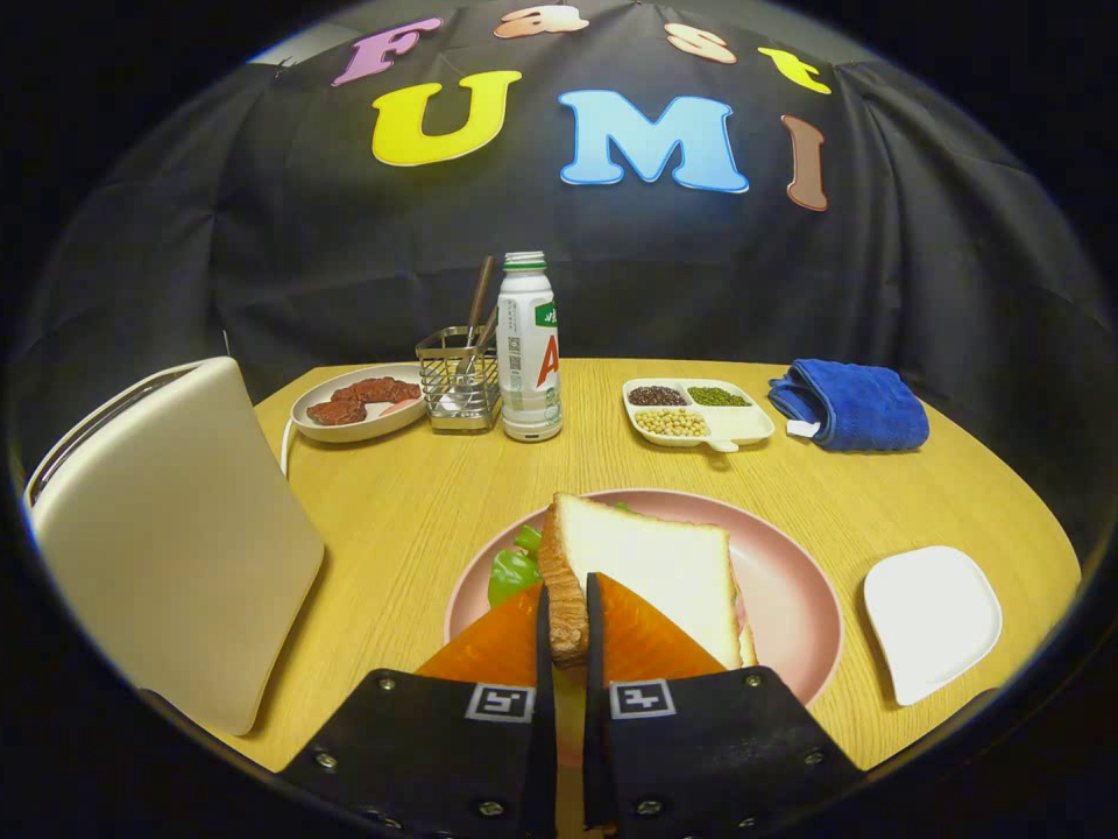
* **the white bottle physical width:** 5.7cm
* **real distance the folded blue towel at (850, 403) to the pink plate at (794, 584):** 27.7cm
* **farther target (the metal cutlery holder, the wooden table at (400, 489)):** the metal cutlery holder
